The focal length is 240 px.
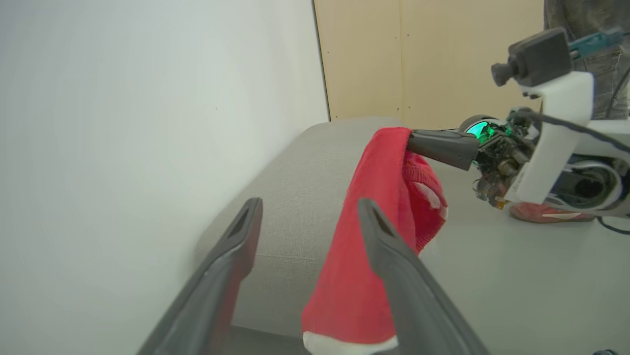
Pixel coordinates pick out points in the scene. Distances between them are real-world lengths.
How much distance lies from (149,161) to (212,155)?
0.193 metres

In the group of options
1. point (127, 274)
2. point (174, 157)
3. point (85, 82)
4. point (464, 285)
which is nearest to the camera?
point (85, 82)

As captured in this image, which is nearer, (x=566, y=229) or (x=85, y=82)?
(x=85, y=82)

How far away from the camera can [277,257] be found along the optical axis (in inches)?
18.76

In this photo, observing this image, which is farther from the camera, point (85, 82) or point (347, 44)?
point (347, 44)

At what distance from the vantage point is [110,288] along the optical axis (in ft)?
1.450

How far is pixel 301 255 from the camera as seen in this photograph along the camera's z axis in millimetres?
462

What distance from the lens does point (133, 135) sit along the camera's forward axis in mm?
488

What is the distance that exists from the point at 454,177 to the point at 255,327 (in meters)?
1.184

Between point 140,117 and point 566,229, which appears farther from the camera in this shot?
point 566,229

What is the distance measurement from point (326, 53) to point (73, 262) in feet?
4.778

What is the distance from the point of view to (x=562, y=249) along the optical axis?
750 mm

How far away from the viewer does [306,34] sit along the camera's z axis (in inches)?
55.44

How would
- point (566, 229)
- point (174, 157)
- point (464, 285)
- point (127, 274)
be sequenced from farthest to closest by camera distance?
point (566, 229) > point (464, 285) > point (174, 157) > point (127, 274)

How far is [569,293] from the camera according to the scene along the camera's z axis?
0.619 metres

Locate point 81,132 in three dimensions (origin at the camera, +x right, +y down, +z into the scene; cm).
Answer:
(-40.3, -6.7, 40.2)

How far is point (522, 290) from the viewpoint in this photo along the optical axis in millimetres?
654

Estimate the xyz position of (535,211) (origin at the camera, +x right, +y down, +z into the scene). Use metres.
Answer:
(0.823, 0.152, 0.865)

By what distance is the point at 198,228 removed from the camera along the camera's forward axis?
0.646m

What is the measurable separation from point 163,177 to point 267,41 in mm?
706

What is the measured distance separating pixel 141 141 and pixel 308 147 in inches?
22.56

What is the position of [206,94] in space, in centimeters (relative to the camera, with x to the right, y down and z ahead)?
(-30.3, -21.3, 67.4)

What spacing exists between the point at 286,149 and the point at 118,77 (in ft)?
2.095
